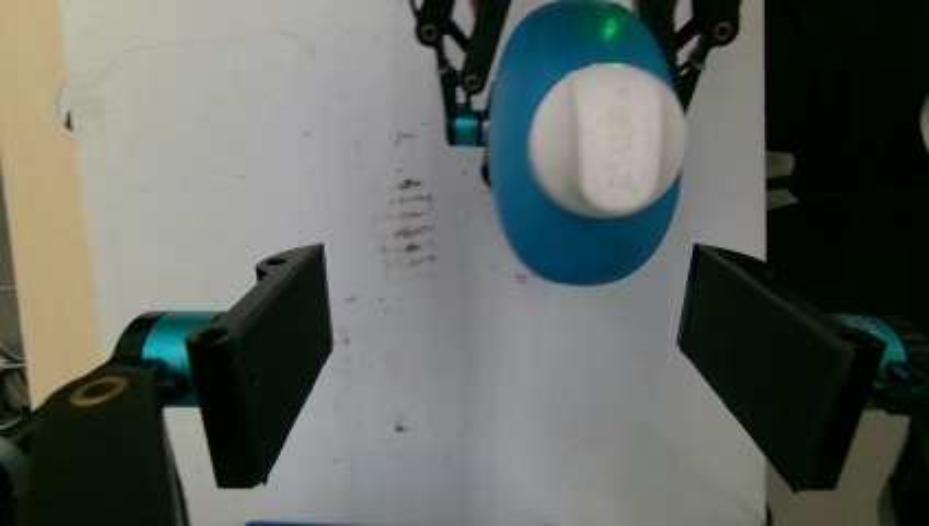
gripper aperture needed for the white cap located at (608, 132)? Use m. Format: JSON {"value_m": 0.032}
